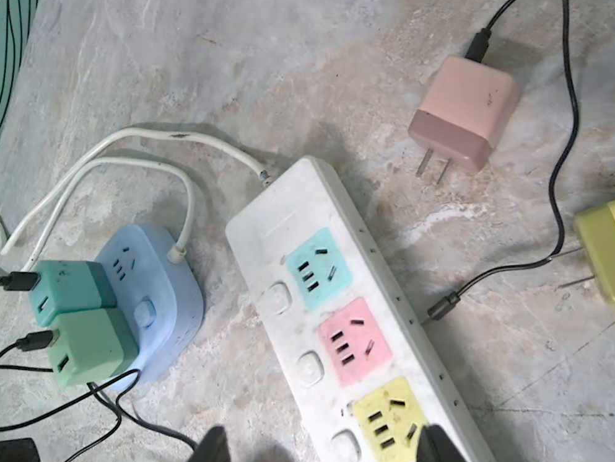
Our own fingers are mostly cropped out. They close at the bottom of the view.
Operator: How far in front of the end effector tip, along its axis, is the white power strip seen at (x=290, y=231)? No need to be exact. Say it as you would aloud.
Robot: six inches
